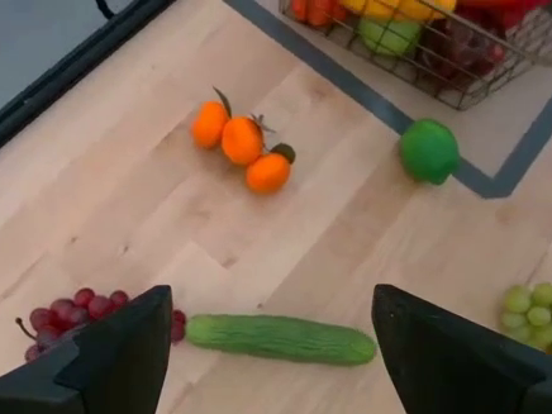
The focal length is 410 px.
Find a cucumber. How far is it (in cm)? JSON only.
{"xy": [266, 336], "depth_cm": 34.6}
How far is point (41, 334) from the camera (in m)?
0.329
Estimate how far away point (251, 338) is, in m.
0.344
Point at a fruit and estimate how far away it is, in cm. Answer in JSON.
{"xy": [429, 150], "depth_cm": 39.7}
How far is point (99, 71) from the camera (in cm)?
43.9
